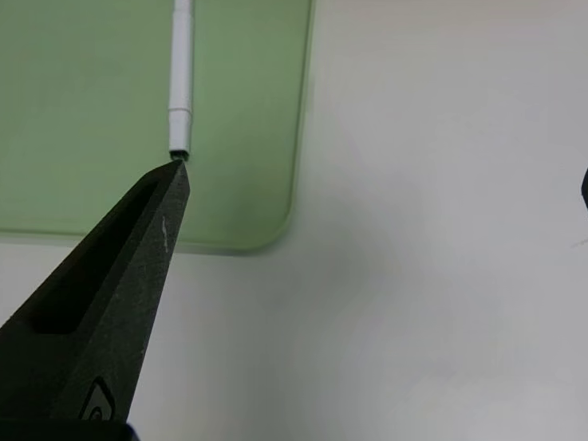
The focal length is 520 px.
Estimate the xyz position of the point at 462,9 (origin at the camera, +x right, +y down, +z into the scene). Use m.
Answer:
(0.132, -0.165, 0.388)

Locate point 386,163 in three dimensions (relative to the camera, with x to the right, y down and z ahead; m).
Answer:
(0.067, -0.041, 0.368)

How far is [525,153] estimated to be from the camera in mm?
351

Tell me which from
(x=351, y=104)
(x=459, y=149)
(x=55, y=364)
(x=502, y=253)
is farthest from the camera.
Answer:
(x=351, y=104)

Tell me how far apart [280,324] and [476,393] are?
13.3 centimetres

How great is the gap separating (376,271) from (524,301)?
9.8cm

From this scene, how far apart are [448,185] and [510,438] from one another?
0.166 metres

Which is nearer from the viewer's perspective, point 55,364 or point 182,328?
point 55,364

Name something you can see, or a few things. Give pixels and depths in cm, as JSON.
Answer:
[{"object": "table", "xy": [431, 307], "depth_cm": 33.8}]

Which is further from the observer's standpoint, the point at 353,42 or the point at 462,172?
the point at 353,42

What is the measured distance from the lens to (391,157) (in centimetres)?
36.9

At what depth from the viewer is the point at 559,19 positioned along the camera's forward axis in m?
0.371

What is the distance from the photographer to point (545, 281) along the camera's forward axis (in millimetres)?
327

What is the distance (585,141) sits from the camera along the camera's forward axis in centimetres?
34.5

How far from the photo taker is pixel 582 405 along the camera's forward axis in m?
0.306

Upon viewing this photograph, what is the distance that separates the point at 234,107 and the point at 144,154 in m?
0.077

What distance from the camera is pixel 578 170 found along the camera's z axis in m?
0.341

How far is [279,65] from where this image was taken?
40.3cm
